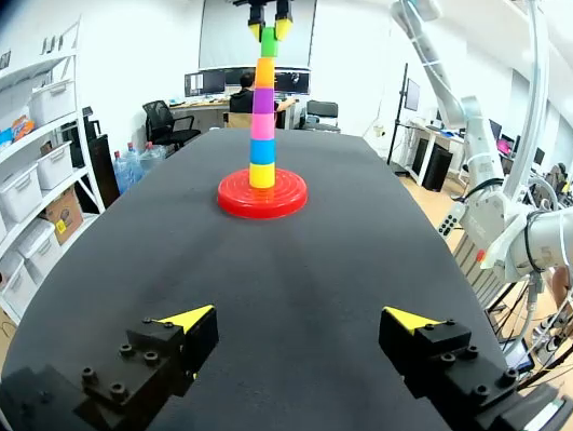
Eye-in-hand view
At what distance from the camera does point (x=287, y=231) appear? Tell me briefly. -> The depth is 35 centimetres.
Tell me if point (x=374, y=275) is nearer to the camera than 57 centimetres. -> Yes
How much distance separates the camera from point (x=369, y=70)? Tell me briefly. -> The depth is 281 centimetres.
